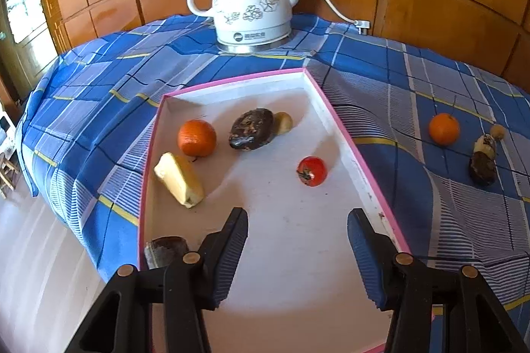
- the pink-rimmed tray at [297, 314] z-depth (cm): 13.6
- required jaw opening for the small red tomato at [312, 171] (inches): 1.0
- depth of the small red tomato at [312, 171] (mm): 191
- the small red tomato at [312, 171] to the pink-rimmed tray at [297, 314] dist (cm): 11.3
